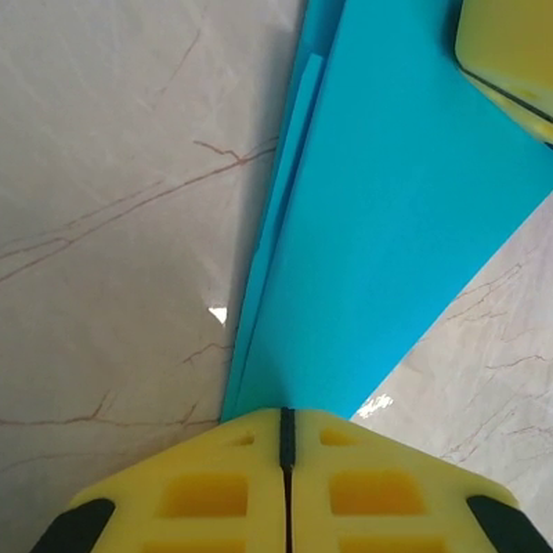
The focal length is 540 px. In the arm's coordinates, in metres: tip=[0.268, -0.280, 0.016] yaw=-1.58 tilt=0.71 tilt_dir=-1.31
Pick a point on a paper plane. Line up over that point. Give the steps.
Paper plane: pixel (401, 177)
Spot straight below the gripper: (277, 432)
Gap right in the image ≈ 0.028 m
Gap up in the image ≈ 0.041 m
Image right, in the arm's axes = (cos(yaw), sin(yaw)) = (cos(-1.58), sin(-1.58)) = (-0.009, -1.000)
Image up, in the arm's axes = (-sin(yaw), cos(yaw)) = (1.000, -0.009)
Move = gap right · image right + gap up · image up = 0.028 · (-0.009, -1.000) + 0.041 · (1.000, -0.009) = (0.041, -0.028) m
New position = tip + move = (0.268, -0.280) + (0.041, -0.028) = (0.309, -0.308) m
Length of the move = √(0.041² + (-0.028)²) = 0.050 m
Lined up before moving (within 0.02 m)? 0.050 ≥ 0.02, so no
